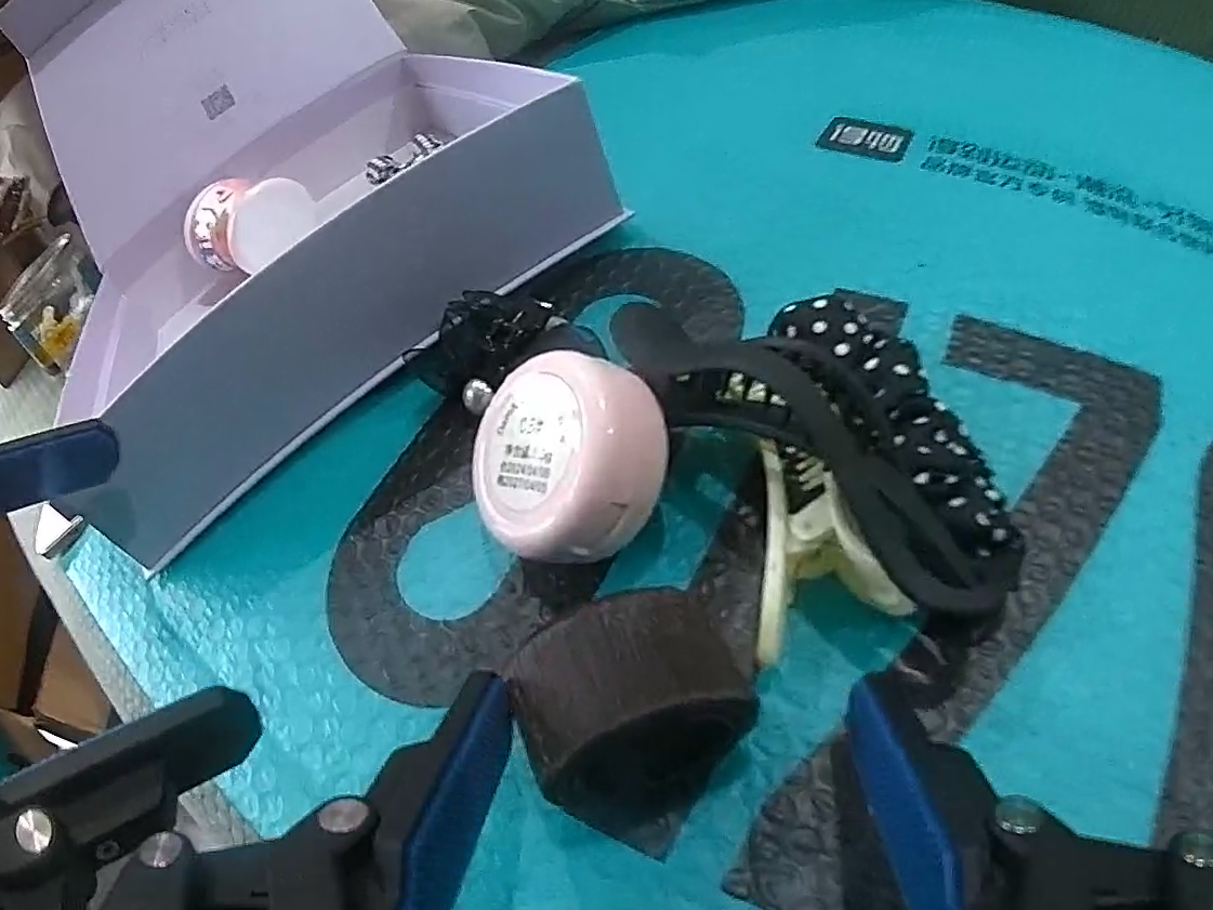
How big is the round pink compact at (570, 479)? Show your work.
True size ≈ 4.9 cm
Edges: (570, 348), (570, 563)
Size in pixels = 563 - 348 = 215 px
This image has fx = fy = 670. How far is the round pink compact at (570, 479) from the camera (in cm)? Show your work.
Depth = focal length × true size / size in pixels = 670 × 4.9 / 215 = 15.3 cm
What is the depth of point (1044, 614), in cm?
13.9
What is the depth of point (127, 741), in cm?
7.4
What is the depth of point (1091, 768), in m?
0.117
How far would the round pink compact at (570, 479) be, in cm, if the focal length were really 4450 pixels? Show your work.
Depth = focal length × true size / size in pixels = 4450 × 4.9 / 215 = 101.4 cm
